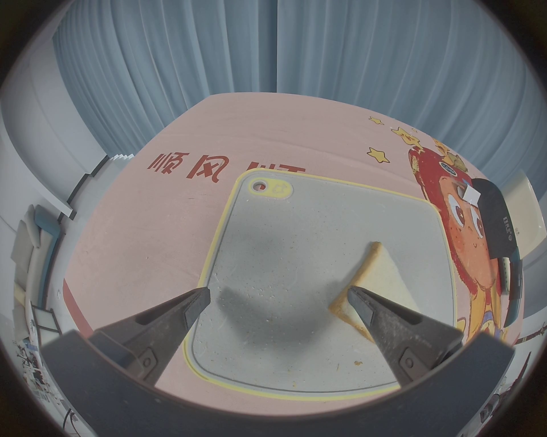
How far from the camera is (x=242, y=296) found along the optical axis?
0.331 ft

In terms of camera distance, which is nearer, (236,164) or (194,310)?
(194,310)

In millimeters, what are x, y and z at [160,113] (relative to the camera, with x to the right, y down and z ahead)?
(-977, -912, 920)

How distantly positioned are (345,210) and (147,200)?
23.1 centimetres

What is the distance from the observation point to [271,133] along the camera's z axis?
0.684ft

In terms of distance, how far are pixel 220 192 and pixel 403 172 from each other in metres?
0.252

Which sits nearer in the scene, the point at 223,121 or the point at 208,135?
the point at 208,135

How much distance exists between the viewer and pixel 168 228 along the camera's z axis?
0.132m

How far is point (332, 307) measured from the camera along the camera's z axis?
9.0cm

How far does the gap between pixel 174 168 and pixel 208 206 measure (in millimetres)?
100

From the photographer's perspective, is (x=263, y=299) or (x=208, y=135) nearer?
(x=263, y=299)

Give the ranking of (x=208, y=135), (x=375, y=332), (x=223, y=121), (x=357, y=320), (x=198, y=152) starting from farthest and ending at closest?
(x=223, y=121) > (x=208, y=135) > (x=198, y=152) > (x=357, y=320) > (x=375, y=332)

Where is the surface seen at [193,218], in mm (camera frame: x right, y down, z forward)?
(-80, 0, 137)

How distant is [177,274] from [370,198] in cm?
20.3

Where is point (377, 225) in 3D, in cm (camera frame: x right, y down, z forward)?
(10.1, 0.7, 12.6)

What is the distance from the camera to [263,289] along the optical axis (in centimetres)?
10.3

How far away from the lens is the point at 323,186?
0.494ft

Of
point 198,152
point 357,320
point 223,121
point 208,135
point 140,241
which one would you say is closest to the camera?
point 357,320

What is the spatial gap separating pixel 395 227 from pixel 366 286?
7.6 cm

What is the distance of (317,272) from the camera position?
108 millimetres

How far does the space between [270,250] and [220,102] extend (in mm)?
395

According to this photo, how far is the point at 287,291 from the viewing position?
10.2 centimetres

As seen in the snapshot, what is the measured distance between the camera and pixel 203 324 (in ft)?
0.295
